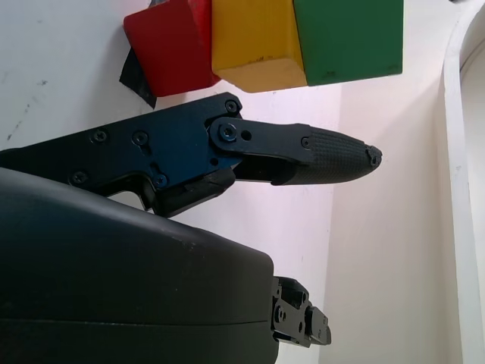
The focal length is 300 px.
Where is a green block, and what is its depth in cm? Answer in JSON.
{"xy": [351, 38], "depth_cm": 13.1}
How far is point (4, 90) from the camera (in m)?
0.11
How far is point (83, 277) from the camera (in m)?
0.05
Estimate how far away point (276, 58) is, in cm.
13.5
